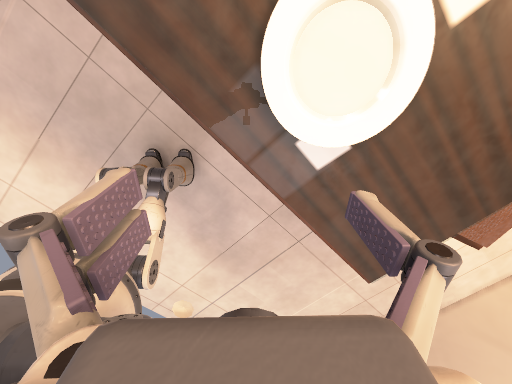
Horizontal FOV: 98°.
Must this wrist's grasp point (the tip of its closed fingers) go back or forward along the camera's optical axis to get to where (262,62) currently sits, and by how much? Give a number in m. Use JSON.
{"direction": "forward", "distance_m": 0.199}

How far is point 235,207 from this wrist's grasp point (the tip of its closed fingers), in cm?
125.4

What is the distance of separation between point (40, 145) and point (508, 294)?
329.6cm

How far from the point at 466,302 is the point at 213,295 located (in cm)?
210.3

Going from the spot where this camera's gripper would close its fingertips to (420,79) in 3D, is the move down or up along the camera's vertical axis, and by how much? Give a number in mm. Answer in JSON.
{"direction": "up", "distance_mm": 185}

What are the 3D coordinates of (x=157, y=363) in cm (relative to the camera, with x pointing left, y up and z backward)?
(0.8, -1.4, -1.8)

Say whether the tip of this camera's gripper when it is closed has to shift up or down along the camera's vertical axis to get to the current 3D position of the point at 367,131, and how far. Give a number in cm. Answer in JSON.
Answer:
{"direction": "up", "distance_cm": 11.3}

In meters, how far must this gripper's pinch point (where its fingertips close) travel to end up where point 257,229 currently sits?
1.352

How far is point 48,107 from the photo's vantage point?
1.073m

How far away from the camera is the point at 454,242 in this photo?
1.583 metres

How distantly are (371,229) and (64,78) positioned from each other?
1415 mm

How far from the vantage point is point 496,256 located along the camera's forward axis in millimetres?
1665

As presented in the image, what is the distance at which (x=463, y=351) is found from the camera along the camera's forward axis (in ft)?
5.543

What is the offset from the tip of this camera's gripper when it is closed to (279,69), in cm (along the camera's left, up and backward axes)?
(-4.1, 19.4, -20.6)

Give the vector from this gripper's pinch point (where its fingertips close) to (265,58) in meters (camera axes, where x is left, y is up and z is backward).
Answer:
(-0.019, 0.206, -0.197)

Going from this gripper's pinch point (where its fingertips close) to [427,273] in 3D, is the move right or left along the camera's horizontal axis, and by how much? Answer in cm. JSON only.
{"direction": "right", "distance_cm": 6.4}

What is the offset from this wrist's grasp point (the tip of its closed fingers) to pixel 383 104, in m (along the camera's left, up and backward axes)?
(-0.217, 0.153, -0.237)

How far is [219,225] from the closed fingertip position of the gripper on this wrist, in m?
1.341

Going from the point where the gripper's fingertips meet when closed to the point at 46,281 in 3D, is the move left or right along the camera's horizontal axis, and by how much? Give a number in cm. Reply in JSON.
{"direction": "left", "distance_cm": 4.6}

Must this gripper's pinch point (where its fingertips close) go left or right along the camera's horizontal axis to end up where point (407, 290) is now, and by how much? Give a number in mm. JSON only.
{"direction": "right", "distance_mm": 53}
